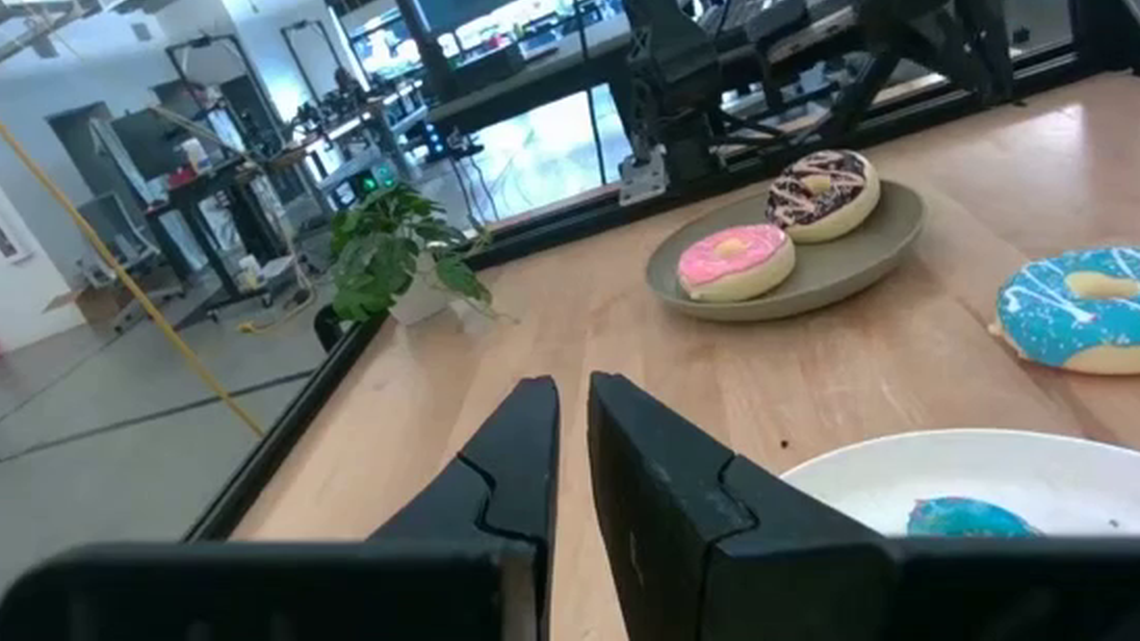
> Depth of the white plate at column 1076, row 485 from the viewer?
24.6 cm
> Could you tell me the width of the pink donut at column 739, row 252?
7.6 cm
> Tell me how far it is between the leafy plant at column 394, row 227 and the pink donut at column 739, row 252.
33.9 cm
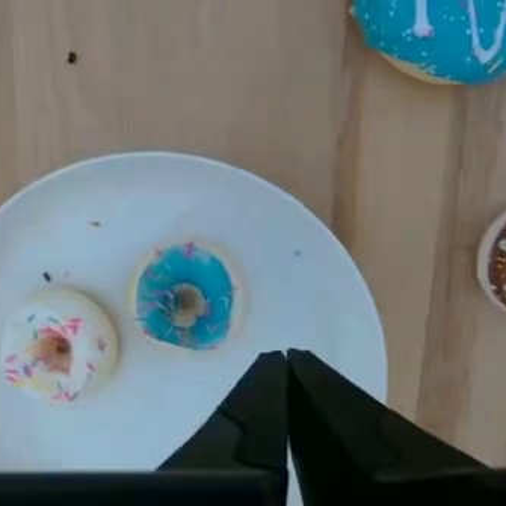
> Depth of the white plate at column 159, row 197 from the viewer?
21.1 cm
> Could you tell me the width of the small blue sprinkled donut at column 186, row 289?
4.6 cm
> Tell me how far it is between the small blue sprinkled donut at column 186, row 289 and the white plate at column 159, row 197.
4.2 cm
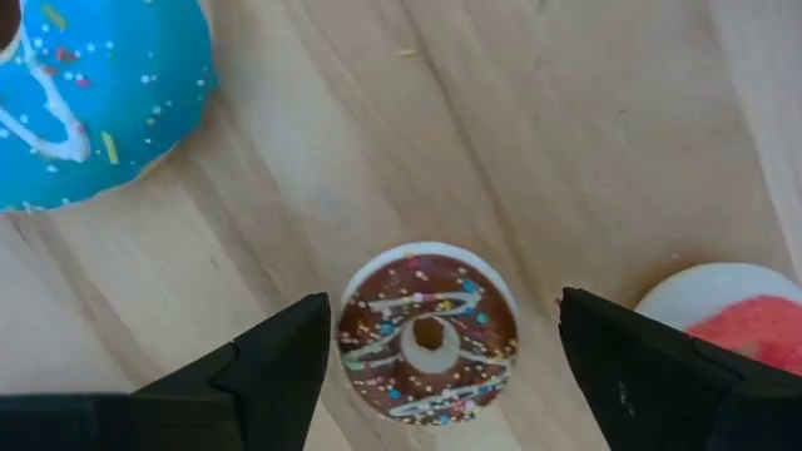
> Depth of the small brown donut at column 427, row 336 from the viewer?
10.4 cm
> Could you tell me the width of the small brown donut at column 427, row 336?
4.4 cm
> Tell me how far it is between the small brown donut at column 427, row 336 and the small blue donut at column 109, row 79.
8.8 cm
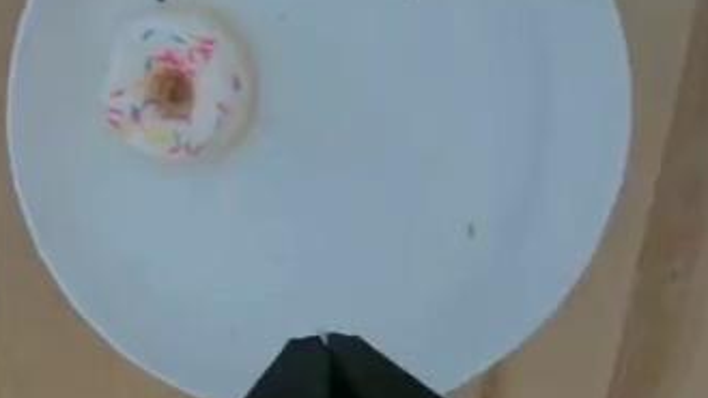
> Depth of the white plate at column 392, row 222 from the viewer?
24.5 cm
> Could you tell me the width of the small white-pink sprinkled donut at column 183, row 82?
4.6 cm
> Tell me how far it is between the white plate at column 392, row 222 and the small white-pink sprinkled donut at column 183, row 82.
8.7 cm
